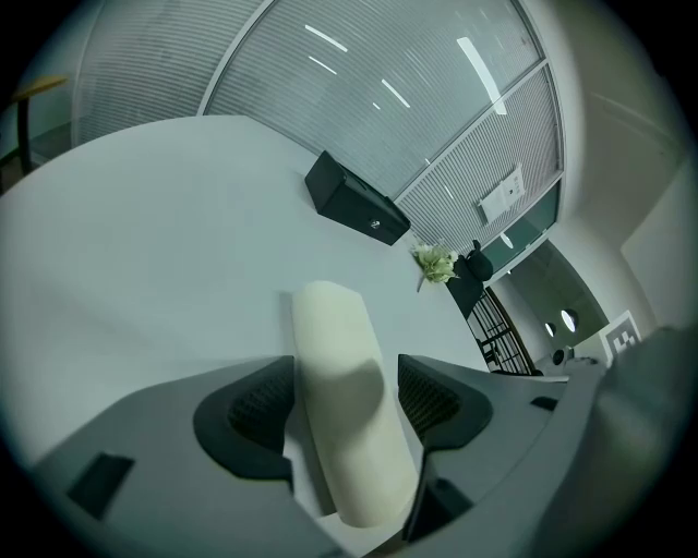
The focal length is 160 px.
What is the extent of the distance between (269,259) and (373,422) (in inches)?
6.11

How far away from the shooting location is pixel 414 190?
2.964 ft

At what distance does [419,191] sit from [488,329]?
9.773ft

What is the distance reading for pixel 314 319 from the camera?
103mm

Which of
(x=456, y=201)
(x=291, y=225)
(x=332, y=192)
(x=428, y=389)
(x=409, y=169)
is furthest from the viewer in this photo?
(x=456, y=201)

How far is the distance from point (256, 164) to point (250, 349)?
1.074 feet

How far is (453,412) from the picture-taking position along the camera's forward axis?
0.044 metres

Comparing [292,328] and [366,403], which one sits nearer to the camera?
[366,403]

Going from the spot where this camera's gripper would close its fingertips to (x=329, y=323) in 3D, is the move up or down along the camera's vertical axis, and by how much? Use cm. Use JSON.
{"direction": "up", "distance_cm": 2.4}

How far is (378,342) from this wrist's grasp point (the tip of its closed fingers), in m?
0.076

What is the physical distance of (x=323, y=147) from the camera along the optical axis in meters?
0.665

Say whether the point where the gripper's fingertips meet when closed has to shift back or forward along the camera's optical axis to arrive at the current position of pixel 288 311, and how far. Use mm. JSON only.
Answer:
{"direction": "forward", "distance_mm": 23}

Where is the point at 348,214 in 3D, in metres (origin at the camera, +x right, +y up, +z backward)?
(-0.001, 0.119, -0.297)

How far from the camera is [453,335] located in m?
0.358

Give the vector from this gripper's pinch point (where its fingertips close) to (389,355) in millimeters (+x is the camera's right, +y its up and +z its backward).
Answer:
(39, -36, -65)

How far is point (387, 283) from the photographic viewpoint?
28.5cm

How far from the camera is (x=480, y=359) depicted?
1.337 ft

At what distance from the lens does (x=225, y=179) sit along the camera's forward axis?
0.173 metres

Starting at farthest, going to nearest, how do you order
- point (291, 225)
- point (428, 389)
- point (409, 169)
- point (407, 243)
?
point (409, 169) > point (407, 243) > point (291, 225) > point (428, 389)

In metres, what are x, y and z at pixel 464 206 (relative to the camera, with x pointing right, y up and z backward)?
(0.864, 0.535, -1.038)

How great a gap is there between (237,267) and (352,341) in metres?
0.111

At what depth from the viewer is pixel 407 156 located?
750mm

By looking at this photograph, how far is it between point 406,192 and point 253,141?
84.0 centimetres

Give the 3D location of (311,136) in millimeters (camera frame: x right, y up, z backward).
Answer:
(-173, 651, -616)

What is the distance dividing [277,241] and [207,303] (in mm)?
101

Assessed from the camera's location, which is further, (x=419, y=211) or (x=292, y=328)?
(x=419, y=211)

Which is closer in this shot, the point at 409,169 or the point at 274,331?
the point at 274,331
